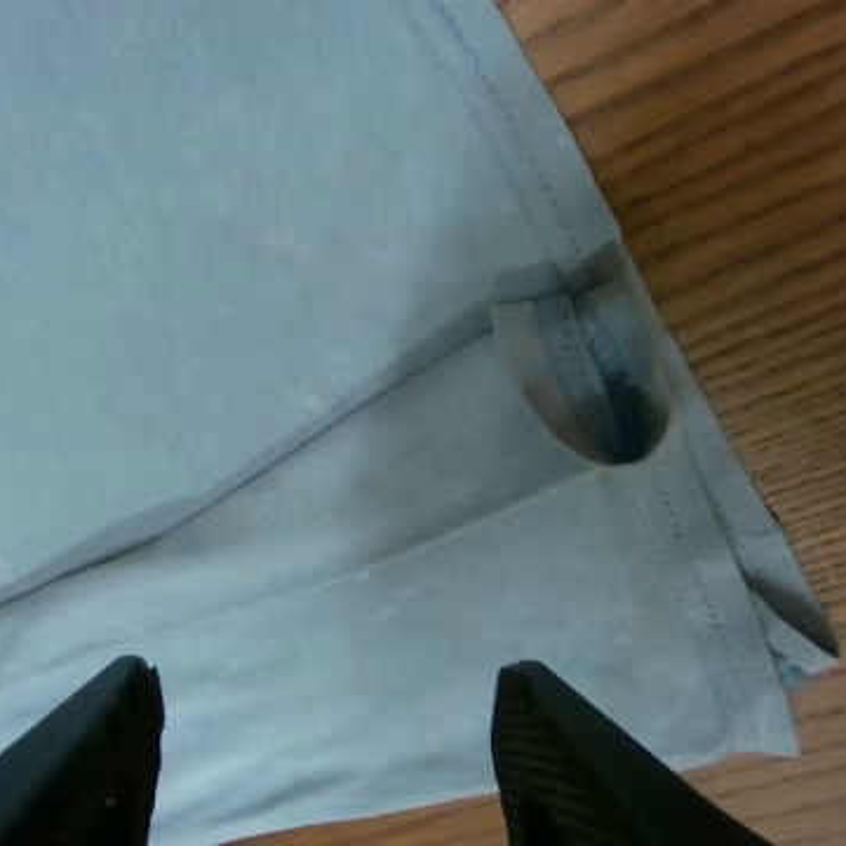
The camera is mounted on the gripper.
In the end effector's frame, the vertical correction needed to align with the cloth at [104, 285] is 0.023 m up.
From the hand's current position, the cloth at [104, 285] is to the left.
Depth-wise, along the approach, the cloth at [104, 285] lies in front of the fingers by 0.115 m.
